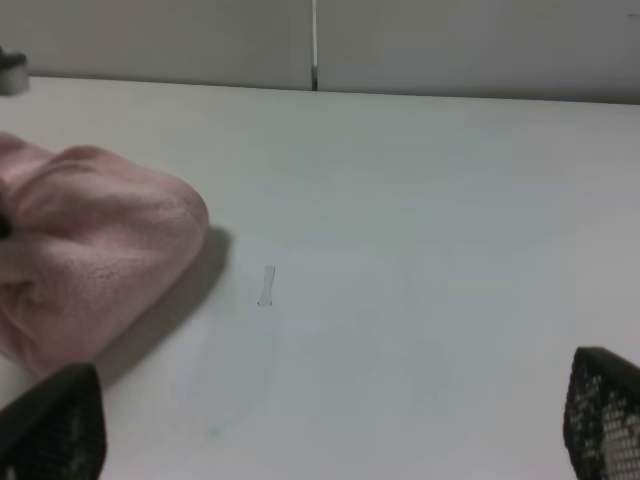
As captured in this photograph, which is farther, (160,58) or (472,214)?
(160,58)

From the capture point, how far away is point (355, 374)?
428 millimetres

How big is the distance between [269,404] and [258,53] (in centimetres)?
44.6

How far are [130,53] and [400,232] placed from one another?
16.26 inches

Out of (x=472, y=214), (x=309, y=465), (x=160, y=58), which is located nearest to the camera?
(x=309, y=465)

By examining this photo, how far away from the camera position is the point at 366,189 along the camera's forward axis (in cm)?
57.4

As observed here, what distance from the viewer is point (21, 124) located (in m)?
0.649

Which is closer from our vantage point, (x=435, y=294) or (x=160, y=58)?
(x=435, y=294)

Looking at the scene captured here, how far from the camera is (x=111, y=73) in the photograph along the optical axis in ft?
2.449

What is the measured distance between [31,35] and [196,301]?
17.98 inches

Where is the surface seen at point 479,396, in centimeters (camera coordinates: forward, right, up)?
(41.8, 10.8, -10.4)

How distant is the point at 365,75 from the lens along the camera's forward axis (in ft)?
2.346

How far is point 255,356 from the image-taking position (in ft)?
1.433

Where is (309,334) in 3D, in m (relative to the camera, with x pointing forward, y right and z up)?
(0.452, -0.009, -0.067)

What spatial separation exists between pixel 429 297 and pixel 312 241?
11.1 cm

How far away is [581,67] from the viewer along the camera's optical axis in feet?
2.261

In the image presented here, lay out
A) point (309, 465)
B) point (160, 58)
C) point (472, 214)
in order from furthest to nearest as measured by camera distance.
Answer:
point (160, 58), point (472, 214), point (309, 465)

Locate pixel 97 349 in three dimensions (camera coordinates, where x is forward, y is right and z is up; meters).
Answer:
(0.409, -0.149, -0.070)

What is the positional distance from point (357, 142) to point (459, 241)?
17.0cm

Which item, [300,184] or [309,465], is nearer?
[309,465]

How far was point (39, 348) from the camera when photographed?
382mm

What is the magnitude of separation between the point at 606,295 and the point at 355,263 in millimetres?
198

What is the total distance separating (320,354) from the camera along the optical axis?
1.440 ft
